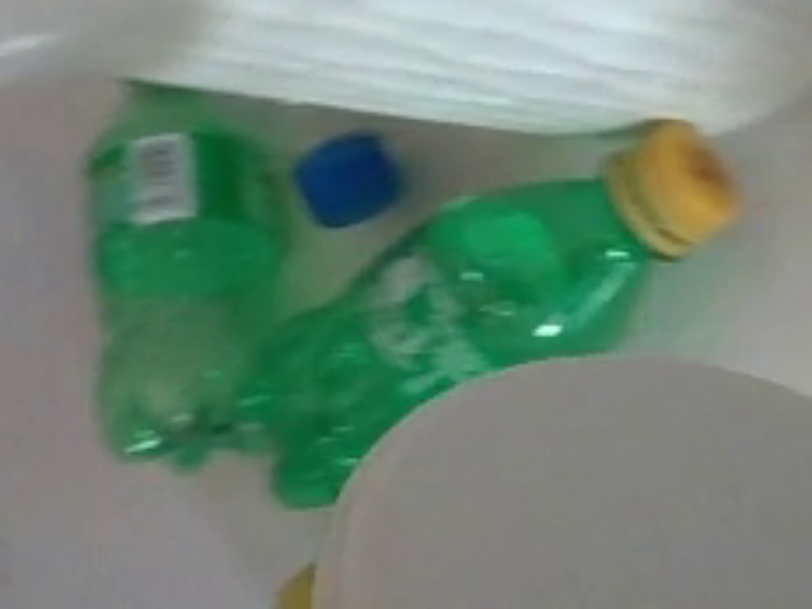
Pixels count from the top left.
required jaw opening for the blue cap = 3.0 centimetres
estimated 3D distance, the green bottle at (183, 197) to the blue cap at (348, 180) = 5.9 centimetres
